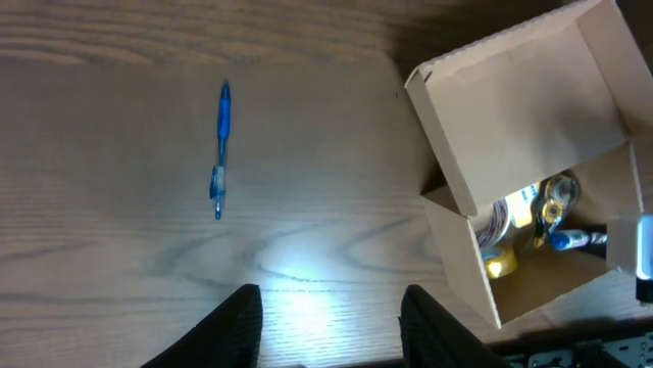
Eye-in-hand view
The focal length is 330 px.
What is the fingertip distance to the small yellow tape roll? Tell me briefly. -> Approximately 36.0 cm.
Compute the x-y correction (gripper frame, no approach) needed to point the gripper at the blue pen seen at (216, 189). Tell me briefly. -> Move 12.0 cm left and 9.0 cm down.
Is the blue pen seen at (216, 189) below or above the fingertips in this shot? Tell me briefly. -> The blue pen seen at (216, 189) appears above the fingertips in the shot.
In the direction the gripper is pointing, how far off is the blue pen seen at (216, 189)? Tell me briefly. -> About 24.7 cm.
